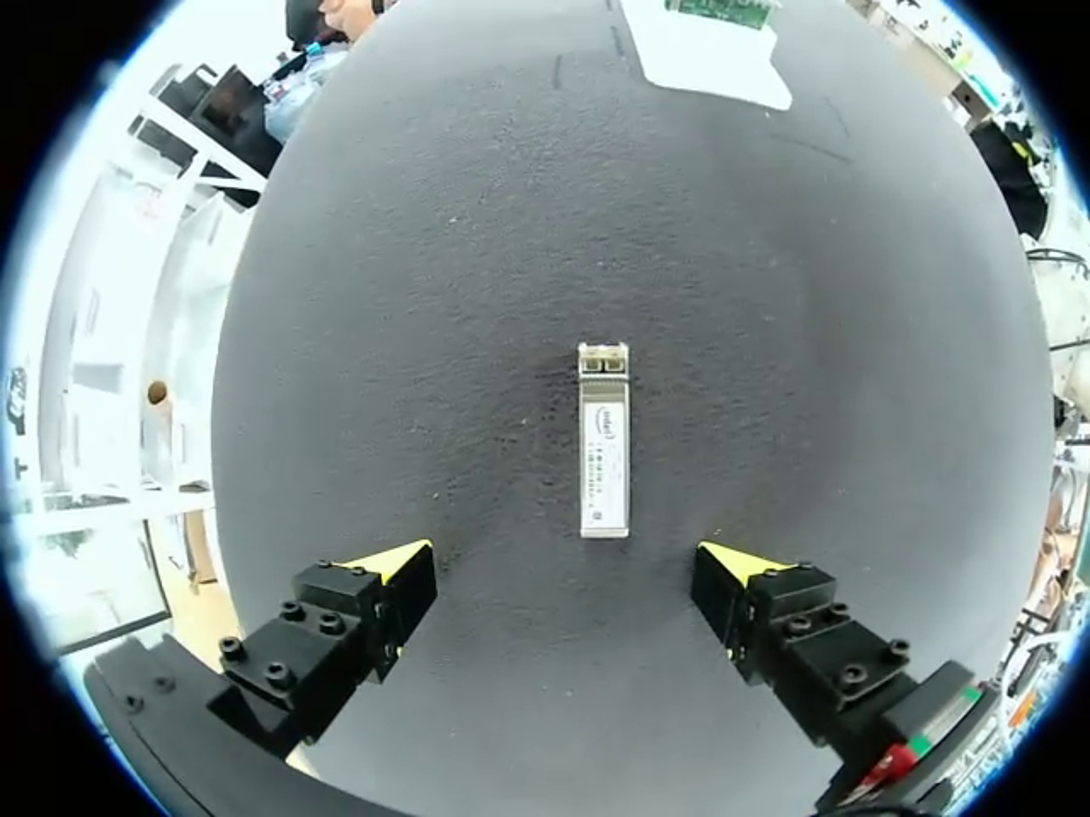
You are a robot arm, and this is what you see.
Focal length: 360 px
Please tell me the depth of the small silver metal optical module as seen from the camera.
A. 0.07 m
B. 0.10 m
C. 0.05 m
B
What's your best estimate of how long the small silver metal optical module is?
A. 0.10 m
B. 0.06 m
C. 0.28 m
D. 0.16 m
B
